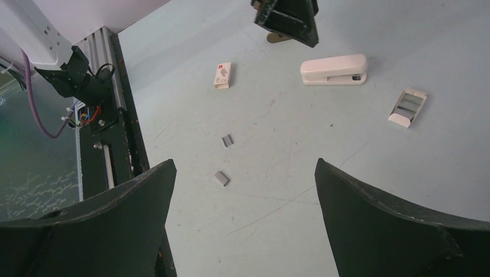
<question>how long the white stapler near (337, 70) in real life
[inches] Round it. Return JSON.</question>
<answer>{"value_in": 4}</answer>
